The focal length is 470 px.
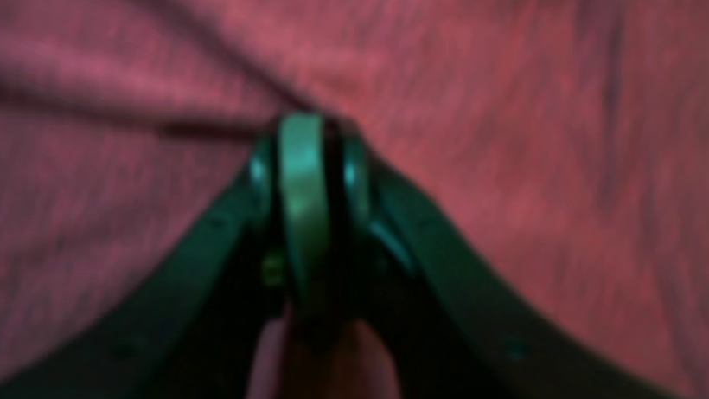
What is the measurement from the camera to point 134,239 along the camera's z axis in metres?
0.106

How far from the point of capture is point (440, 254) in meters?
0.075

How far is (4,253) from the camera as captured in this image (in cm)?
10.0

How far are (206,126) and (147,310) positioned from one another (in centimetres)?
5.9

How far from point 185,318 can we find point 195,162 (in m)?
0.058

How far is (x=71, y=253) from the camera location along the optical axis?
0.103 meters

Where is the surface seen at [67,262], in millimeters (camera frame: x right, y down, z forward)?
(-65, 14, 103)

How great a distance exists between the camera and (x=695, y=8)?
13.8 centimetres

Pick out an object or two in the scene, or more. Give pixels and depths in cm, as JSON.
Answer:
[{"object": "t-shirt", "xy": [33, 176], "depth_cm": 10.4}]

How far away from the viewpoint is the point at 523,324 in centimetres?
6.3

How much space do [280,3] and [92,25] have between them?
0.153 feet

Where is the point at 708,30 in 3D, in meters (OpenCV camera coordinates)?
(0.099, -0.047, 0.137)

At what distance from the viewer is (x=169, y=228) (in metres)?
0.107

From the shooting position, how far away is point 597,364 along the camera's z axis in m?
0.058

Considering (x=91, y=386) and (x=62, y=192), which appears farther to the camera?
(x=62, y=192)

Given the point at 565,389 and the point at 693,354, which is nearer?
the point at 565,389

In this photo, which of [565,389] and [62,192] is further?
[62,192]
